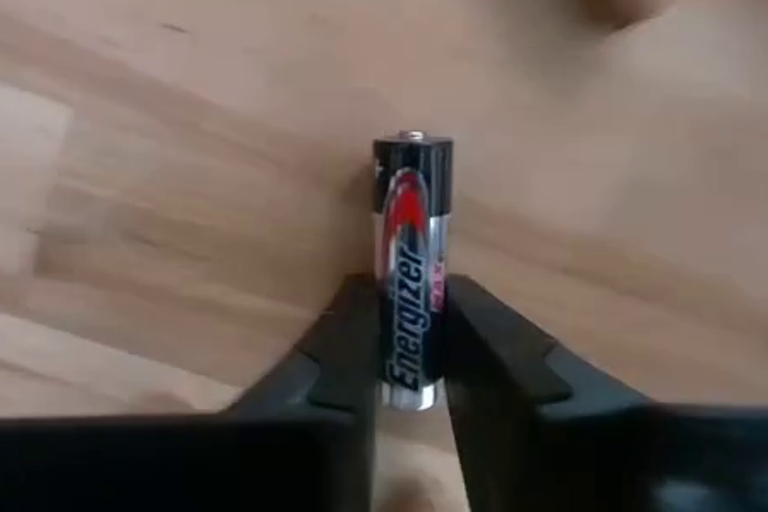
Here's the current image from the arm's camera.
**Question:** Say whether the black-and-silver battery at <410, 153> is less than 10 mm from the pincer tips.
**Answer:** No.

